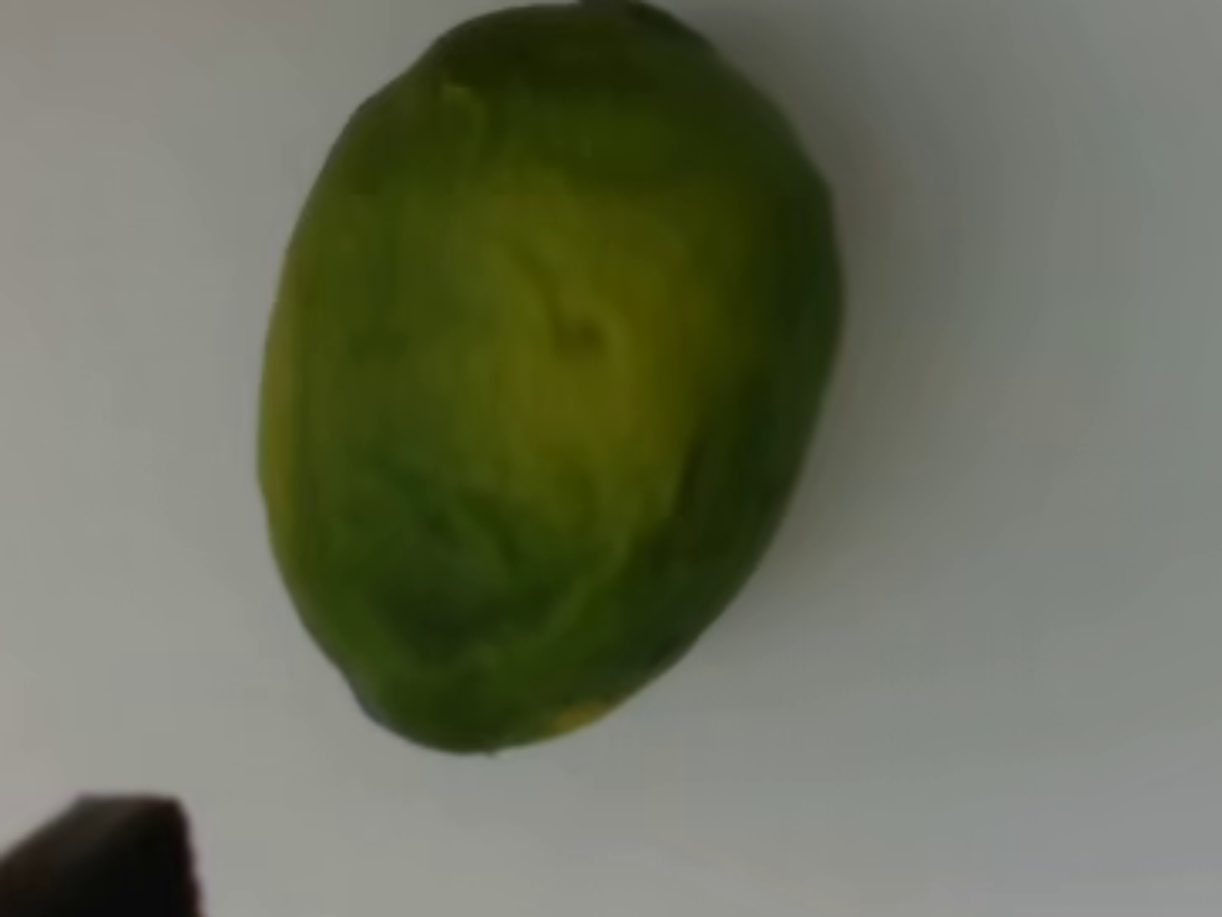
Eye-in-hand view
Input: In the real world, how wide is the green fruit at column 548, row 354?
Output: Maybe 6 cm.
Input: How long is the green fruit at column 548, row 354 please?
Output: I'd guess 9 cm.
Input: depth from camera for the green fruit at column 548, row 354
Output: It's 21 cm away.
